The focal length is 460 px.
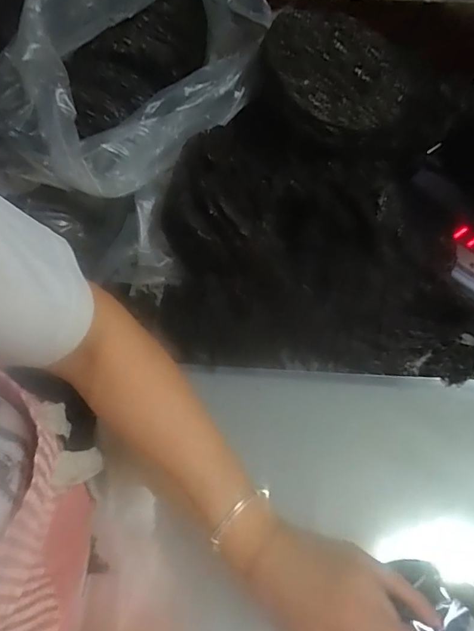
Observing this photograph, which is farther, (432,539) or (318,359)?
(318,359)

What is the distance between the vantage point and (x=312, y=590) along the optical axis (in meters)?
0.325

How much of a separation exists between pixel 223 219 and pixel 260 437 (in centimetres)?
25.2

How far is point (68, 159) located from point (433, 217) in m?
0.459

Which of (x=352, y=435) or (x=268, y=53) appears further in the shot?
(x=268, y=53)

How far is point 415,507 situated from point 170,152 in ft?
1.642

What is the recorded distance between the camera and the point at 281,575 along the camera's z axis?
337 mm

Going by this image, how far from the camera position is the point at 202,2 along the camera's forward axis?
3.001 feet

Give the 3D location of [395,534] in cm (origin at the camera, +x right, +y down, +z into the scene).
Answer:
(16.1, 22.1, 47.6)

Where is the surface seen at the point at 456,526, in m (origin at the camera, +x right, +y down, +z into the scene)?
(0.213, 0.205, 0.458)

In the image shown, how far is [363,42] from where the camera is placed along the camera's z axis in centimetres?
63.9

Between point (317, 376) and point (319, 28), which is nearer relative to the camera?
point (317, 376)

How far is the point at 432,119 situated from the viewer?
74.9 centimetres

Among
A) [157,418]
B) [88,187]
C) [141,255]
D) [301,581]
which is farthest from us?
[141,255]

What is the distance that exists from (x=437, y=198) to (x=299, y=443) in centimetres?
36.7

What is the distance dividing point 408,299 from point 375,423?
14.1 centimetres

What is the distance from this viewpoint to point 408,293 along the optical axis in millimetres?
517

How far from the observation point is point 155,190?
24.67 inches

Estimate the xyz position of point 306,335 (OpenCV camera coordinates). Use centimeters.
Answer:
(8.2, 2.4, 54.9)

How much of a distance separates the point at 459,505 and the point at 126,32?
2.577ft

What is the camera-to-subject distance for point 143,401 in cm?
36.9

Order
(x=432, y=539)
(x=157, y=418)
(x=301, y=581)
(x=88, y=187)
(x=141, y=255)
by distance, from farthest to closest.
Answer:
(x=141, y=255), (x=88, y=187), (x=432, y=539), (x=157, y=418), (x=301, y=581)

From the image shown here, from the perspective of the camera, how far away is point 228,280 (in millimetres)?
549
